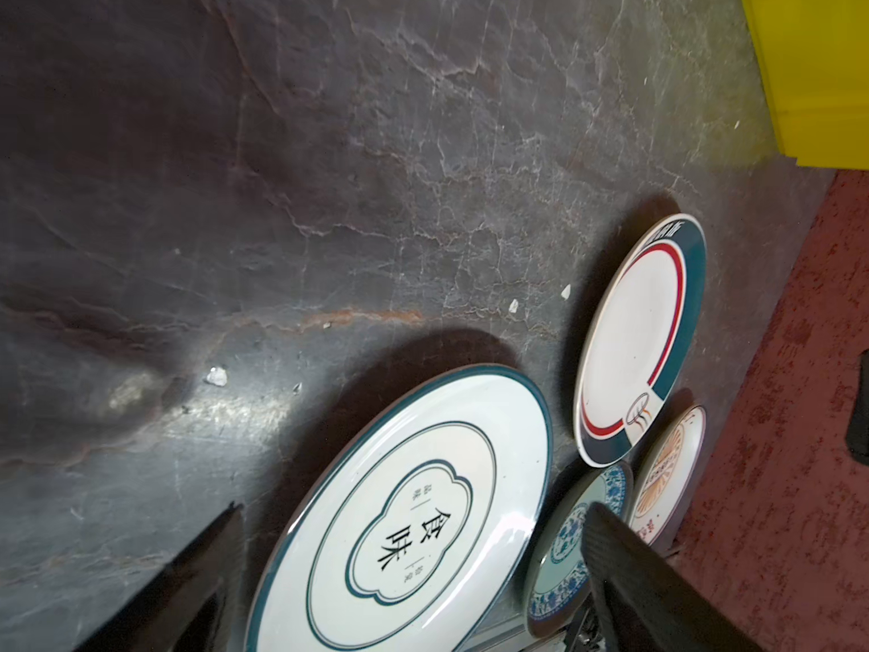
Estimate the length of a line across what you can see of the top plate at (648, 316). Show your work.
Actual span: about 17.8 cm
Opposite edges: (588, 463), (689, 215)
Apparent span = sqrt((689 - 588)^2 + (463 - 215)^2) = 268 px
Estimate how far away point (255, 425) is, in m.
0.134
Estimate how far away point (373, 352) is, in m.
0.156
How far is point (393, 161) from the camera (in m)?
0.139
